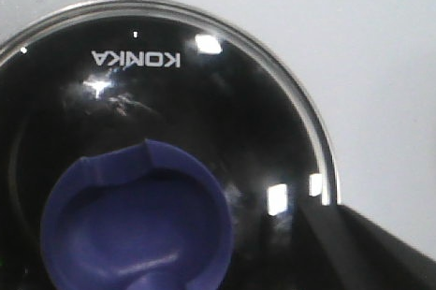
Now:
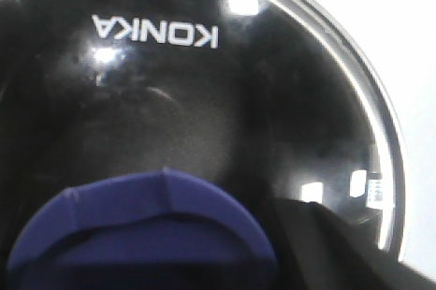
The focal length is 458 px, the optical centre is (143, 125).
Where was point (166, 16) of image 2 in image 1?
[143, 48]
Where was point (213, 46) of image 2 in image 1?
[177, 66]
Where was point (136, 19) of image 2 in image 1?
[122, 51]
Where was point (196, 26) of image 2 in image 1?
[164, 53]
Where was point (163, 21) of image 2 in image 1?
[141, 52]
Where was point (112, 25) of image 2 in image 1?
[106, 56]
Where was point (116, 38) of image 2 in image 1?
[109, 65]
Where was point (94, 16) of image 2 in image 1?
[92, 51]
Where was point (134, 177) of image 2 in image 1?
[126, 147]
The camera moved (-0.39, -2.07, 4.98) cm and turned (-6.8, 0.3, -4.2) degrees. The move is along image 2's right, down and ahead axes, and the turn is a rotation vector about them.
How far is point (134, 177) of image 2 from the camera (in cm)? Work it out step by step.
Same point in image 1: (126, 147)
Lens distortion: small
With the camera's turn undone = (126, 147) rotated by (6.8, -0.3, 4.2) degrees = (124, 91)
Parallax in y = 91 - 177 = -86 px
Pixels from centre = 91 - 125 = -34 px
Depth = (focal length * move down - pixels from centre * move ahead) / parallax = (458 * (-2.07) - (-34) * 4.98) / (-86) = (-948.06 - (-169.32)) / (-86) = -778.74 / (-86) = 9.1 cm
